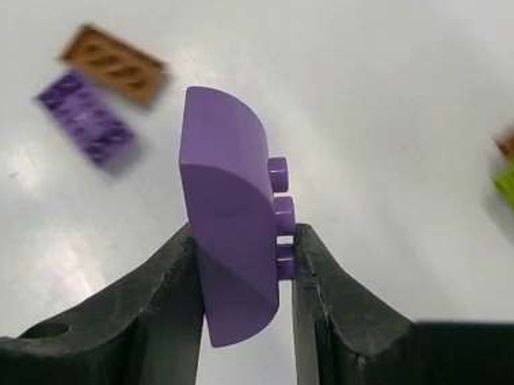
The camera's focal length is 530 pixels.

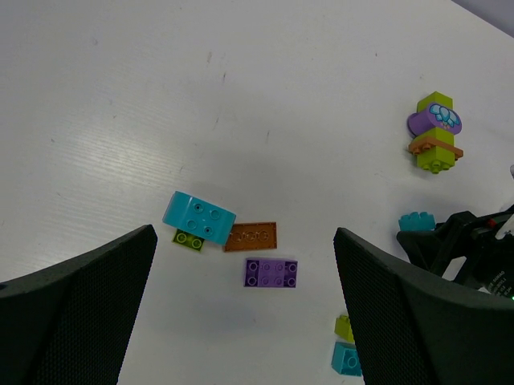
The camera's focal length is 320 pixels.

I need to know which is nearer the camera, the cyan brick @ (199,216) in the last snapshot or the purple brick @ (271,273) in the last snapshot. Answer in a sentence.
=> In the depth comparison of the cyan brick @ (199,216) in the last snapshot and the purple brick @ (271,273) in the last snapshot, the closer one is the cyan brick.
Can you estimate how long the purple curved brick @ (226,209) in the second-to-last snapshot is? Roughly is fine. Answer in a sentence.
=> From one end to the other, the purple curved brick @ (226,209) in the second-to-last snapshot is roughly 6 cm.
